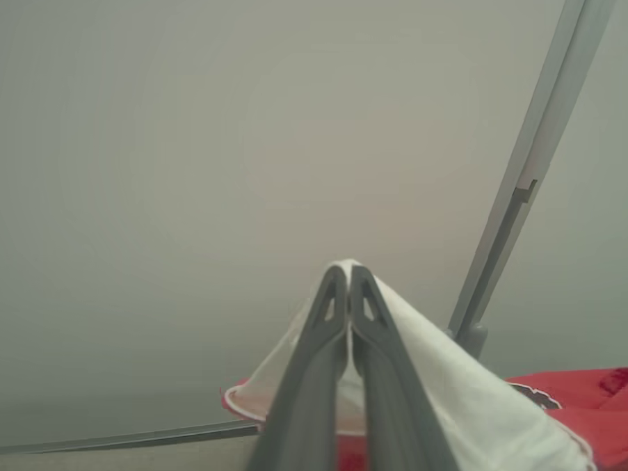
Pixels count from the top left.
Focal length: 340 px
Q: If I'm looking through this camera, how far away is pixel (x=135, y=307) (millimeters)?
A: Estimated at 433 millimeters.
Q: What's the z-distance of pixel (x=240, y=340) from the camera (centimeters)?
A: Roughly 48 centimeters from the viewpoint.
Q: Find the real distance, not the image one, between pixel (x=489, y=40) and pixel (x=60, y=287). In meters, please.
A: Approximately 0.56 meters.
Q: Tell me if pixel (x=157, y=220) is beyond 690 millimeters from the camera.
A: nope
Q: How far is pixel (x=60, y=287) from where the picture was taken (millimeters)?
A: About 407 millimeters.
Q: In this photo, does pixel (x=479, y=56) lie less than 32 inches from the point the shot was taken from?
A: yep
